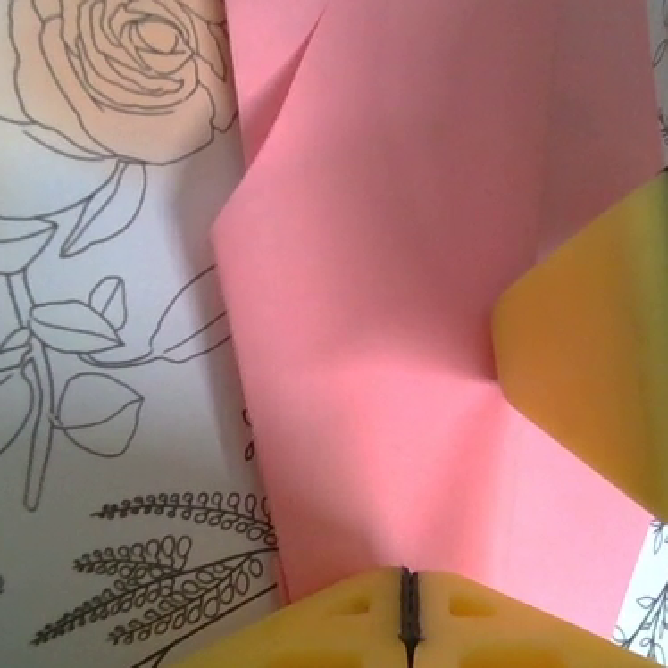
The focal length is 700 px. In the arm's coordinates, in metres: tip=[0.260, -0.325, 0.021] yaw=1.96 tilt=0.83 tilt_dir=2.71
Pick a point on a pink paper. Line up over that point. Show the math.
Pink paper: at (463, 109)
Spot straight below the gripper: (381, 596)
Error right in the image ≈ 0.011 m
Error up in the image ≈ 0.071 m
Image right, in the arm's axes = (cos(yaw), sin(yaw)) = (cos(1.96), sin(1.96)) = (-0.379, 0.925)
Image up, in the arm's axes = (-sin(yaw), cos(yaw)) = (-0.925, -0.379)
Move = error right * image right + error up * image up = 0.011 * (-0.379, 0.925) + 0.071 * (-0.925, -0.379) = (-0.070, -0.017) m
New position = tip + move = (0.260, -0.325) + (-0.070, -0.017) = (0.190, -0.342) m
Distance to move = sqrt((-0.070)^2 + (-0.017)^2) = 0.072 m
Already lined up (within 0.02 m)? 0.072 >= 0.02, so no
